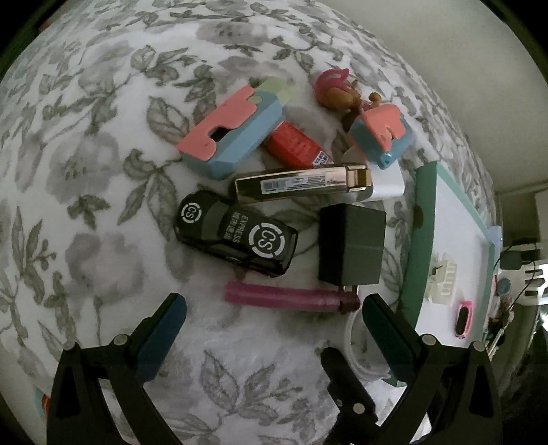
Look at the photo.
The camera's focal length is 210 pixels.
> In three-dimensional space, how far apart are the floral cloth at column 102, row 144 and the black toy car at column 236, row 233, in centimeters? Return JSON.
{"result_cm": 12.2}
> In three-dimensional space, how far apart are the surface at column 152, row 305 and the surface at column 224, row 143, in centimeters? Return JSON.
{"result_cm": 10.4}
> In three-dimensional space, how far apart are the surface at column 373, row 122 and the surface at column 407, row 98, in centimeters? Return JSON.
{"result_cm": 20.7}
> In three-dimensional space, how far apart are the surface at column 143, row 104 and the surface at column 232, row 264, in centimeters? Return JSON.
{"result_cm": 13.8}
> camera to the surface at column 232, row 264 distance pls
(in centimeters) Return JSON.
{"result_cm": 12.6}
